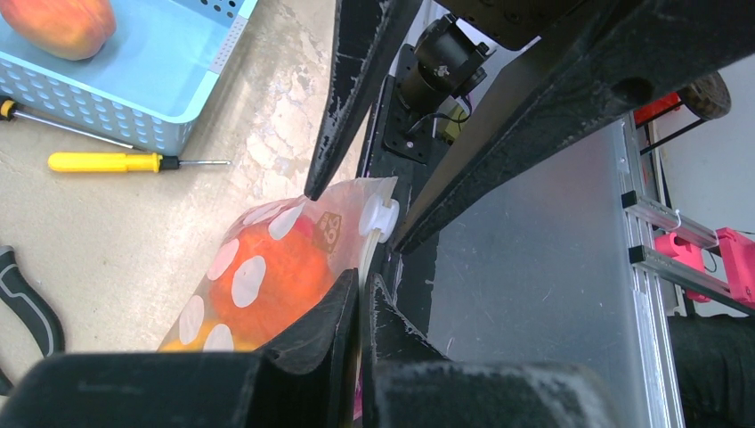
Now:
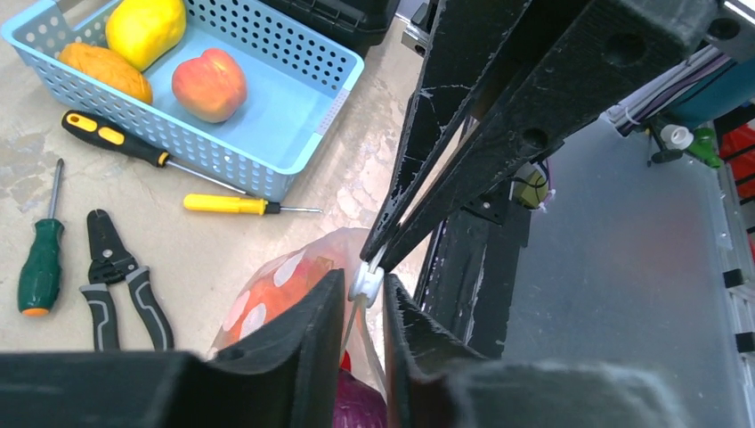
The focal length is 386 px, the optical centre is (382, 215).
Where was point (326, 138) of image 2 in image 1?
[226, 77]
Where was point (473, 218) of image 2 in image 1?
[397, 159]
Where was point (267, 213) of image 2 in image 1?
[163, 169]
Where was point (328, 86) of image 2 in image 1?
[222, 14]
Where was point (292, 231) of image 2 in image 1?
[197, 188]
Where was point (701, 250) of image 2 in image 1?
[604, 175]
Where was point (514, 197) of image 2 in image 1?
[437, 134]
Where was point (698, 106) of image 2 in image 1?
hidden
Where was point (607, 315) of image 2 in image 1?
[526, 244]
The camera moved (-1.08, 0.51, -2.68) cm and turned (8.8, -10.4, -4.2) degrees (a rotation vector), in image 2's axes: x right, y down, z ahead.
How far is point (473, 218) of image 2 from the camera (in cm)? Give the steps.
In image 1: (397, 159)
Lens distortion: small
Corrected for the turn = (397, 159) rotated by (-8.8, 10.4, 4.2) degrees = (470, 222)
Parallax in y = 222 - 218 = 4 px, too small to triangulate
Depth ≈ 52.9 cm
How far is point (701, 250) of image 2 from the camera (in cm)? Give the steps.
In image 1: (604, 175)
Lens distortion: small
Corrected for the turn = (604, 175) rotated by (-8.8, 10.4, 4.2) degrees = (710, 255)
Parallax in x = 710 - 701 = 9 px, too small to triangulate
Depth ≈ 66.5 cm
